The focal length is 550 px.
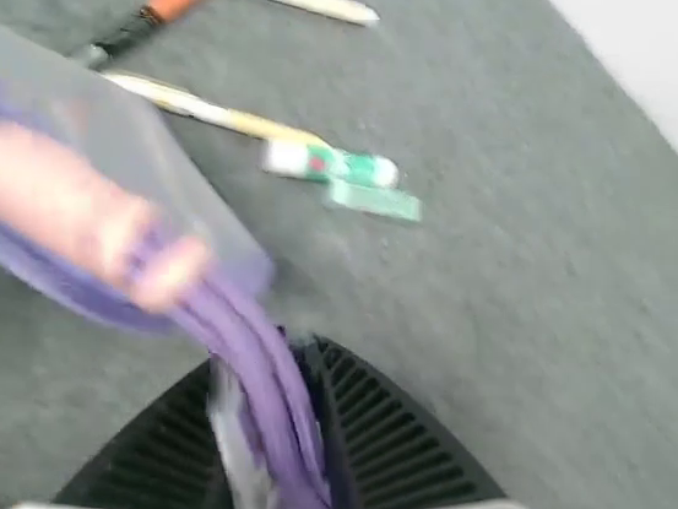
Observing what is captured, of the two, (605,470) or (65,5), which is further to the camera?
(605,470)

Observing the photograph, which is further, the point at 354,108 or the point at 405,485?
the point at 354,108

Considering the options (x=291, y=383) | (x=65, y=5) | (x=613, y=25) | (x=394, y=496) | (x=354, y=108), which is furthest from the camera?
(x=613, y=25)

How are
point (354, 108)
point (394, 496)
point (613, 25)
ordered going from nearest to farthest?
point (394, 496) < point (354, 108) < point (613, 25)

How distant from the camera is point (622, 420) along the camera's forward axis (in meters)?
0.391

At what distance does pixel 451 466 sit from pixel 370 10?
35.9cm

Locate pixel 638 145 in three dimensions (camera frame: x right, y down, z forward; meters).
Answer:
(0.250, -0.091, 0.465)

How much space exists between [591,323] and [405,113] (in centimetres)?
20.2

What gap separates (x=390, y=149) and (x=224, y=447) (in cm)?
30.0

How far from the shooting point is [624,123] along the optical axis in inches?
18.32

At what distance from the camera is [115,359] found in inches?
11.02

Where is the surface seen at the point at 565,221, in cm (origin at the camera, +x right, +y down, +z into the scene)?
(16.9, -2.5, 41.5)

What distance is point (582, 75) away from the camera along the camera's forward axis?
0.459 m

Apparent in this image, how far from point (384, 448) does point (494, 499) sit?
0.020 metres

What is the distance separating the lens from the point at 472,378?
1.160 feet

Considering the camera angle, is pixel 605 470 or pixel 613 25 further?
pixel 613 25

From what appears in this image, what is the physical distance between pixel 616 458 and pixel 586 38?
1.093 feet

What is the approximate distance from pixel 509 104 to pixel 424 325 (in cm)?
18.9

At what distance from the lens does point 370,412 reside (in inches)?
4.09

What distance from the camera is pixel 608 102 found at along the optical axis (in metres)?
0.464

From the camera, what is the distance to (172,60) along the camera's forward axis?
32.8 cm

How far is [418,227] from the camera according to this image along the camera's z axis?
365 millimetres

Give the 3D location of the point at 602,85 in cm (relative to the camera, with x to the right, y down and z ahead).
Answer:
(22.0, -14.2, 46.5)
